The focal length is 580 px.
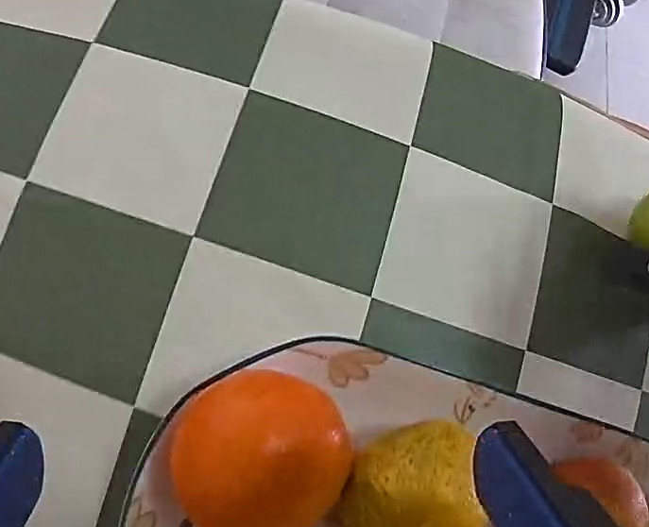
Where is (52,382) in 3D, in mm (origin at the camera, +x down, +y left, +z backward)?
(48, 109, -212)

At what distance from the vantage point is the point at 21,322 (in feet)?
0.701

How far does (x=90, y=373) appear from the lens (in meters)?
0.216

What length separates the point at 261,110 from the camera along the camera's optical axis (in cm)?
25.3

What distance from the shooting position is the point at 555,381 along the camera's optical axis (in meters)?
0.256

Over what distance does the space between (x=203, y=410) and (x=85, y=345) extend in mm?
75

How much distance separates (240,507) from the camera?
0.166 meters

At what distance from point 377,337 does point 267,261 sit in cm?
5.6

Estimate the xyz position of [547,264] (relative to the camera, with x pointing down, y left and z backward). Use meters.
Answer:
(0.001, -0.109, -0.267)

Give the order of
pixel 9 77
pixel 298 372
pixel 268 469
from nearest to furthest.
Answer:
pixel 268 469 → pixel 298 372 → pixel 9 77

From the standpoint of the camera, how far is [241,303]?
0.234 metres

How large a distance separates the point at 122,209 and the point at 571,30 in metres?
1.168

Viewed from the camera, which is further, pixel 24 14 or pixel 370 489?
pixel 24 14

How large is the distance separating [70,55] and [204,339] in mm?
148

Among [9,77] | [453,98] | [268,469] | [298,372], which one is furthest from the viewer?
[453,98]

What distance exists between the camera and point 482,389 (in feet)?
0.720

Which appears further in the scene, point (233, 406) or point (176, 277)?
point (176, 277)

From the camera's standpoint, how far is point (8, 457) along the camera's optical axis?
0.294ft

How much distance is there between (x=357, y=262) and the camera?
9.76 inches

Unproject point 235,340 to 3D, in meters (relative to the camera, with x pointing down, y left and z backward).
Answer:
(0.031, 0.036, -0.231)

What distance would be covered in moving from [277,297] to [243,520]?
97 mm

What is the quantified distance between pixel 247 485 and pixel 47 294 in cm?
11.9

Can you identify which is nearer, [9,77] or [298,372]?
[298,372]
